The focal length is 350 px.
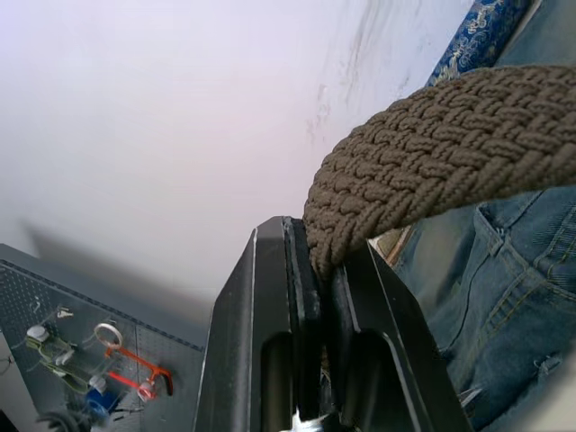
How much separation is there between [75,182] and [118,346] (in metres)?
0.438

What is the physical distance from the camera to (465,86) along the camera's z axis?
0.072m

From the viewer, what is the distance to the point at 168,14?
0.625 m

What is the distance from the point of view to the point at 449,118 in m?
0.069

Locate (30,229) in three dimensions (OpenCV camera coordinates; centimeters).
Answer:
(-81.8, 6.9, 109.5)

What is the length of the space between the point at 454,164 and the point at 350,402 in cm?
4.9

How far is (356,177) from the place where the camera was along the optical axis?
7.3 centimetres

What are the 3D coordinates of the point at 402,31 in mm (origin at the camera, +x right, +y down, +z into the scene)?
(174, -269, 530)

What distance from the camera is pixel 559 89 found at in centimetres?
6.6

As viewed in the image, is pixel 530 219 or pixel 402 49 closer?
pixel 530 219

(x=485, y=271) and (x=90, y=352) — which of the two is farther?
(x=90, y=352)

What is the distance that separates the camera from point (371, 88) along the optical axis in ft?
1.945

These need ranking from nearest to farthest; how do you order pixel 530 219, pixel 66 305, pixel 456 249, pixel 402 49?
pixel 530 219
pixel 456 249
pixel 402 49
pixel 66 305

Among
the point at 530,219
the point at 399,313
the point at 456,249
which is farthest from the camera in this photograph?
the point at 456,249

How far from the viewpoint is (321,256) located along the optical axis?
2.73 inches

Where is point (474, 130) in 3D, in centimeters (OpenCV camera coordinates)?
(3.6, -1.5, 6.7)

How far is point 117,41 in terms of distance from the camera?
68.1 centimetres

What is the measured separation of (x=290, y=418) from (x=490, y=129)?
2.56 inches

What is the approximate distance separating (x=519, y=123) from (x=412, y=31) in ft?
1.784

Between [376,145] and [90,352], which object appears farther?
[90,352]

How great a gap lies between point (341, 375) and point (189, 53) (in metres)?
0.698

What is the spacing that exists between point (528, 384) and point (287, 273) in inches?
8.61

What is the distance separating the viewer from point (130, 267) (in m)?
1.034
